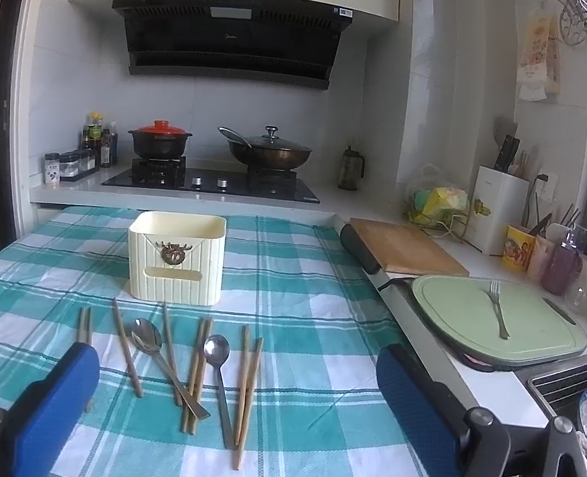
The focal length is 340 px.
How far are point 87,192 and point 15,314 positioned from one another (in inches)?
24.28

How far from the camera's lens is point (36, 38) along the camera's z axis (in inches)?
27.87

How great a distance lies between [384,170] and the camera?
48.24 inches

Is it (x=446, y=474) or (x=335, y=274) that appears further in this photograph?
(x=335, y=274)

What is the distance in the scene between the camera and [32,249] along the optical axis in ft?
1.992

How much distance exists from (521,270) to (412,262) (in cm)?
44.1

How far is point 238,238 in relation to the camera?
2.868 ft

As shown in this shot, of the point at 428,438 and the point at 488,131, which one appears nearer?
the point at 428,438

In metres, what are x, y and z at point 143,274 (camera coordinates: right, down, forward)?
(-0.245, 0.061, 0.515)

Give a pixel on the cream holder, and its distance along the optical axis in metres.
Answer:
(177, 259), 0.512 metres

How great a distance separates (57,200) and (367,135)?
4.079 ft

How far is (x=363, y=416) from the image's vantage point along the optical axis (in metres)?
0.372

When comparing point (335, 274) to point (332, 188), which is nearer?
point (335, 274)

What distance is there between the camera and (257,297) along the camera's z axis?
1.991 ft

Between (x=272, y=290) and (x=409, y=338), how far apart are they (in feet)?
0.902

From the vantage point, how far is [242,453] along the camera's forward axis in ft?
0.962

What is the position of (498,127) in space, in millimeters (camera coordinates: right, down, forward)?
(702, -364, 935)

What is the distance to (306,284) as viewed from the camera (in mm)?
680
